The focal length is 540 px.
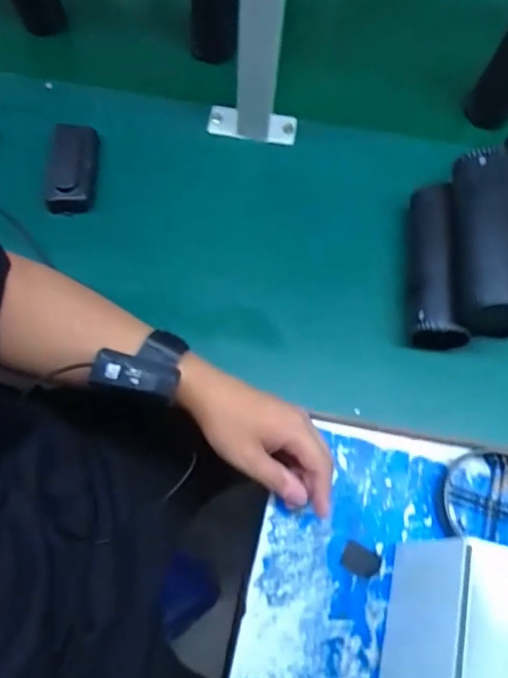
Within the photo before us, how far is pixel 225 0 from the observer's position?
667 mm

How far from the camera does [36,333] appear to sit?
0.452 metres

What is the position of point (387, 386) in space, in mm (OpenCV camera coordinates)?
(131, 46, 537)

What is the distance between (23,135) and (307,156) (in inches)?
13.42

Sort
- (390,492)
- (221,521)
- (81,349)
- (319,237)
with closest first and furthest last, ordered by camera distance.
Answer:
(81,349)
(390,492)
(319,237)
(221,521)

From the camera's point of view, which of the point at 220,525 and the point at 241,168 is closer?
the point at 241,168

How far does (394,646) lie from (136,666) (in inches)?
8.95

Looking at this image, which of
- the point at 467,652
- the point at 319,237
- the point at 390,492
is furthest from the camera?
the point at 319,237

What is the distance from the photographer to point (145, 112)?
0.652m

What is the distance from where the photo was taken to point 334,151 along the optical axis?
620mm

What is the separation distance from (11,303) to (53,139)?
238 mm

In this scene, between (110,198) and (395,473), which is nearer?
(395,473)

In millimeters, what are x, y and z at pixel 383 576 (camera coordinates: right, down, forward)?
(114, 211, 484)

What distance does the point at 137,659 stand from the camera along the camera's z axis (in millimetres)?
484

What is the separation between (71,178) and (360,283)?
1.075ft

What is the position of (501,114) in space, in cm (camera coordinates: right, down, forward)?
(30.4, -27.7, 68.0)

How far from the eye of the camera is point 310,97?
2.790 ft

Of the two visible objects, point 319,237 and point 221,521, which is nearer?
point 319,237

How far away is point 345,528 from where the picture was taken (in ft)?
1.627

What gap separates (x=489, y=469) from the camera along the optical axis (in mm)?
525

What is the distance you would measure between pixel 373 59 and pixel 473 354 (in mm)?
518

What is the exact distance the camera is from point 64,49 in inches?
27.21

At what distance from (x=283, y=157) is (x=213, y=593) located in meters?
0.891
